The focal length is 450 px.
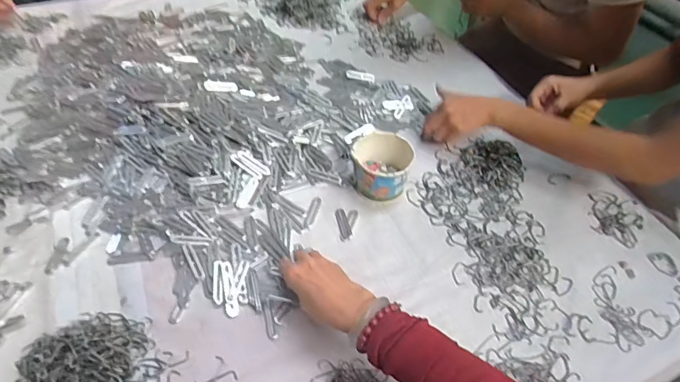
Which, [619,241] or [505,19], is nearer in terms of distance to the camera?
[619,241]

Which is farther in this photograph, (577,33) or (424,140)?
(577,33)

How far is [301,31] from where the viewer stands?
102.6cm

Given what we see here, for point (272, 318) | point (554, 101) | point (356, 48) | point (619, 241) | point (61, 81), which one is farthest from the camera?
point (356, 48)

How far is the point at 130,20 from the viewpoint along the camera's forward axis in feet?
3.32

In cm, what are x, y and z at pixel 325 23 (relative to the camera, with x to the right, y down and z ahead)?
(-3.3, -39.3, 105.0)

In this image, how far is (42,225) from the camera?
64.9 centimetres

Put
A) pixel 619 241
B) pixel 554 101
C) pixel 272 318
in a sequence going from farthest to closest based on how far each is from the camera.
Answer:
pixel 554 101
pixel 619 241
pixel 272 318

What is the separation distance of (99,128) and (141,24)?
0.37 metres

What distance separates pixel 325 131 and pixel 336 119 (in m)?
0.04

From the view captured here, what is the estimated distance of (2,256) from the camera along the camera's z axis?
1.998ft

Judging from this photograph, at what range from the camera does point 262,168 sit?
0.72 m

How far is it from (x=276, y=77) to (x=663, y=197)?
0.72 m

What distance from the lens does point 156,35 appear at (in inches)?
37.96

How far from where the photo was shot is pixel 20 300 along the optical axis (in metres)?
0.57

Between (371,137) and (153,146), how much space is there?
34.8cm

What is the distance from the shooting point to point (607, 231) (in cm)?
68.0

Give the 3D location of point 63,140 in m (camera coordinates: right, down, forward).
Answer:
(-0.459, -0.085, 0.748)

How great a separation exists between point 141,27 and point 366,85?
52.7cm

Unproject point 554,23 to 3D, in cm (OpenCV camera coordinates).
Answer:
(46.8, -36.6, 97.2)

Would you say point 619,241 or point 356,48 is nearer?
point 619,241

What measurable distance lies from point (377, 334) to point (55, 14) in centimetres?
105.7

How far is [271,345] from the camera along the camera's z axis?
0.54m
